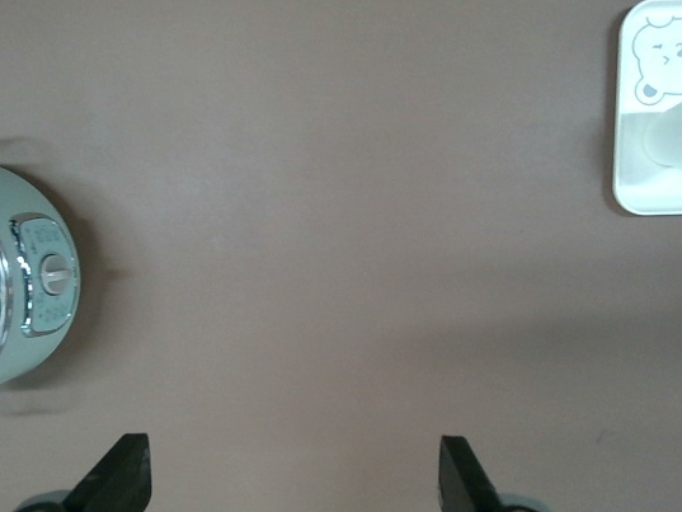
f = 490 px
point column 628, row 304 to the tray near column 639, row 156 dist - 162 mm.
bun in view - No.
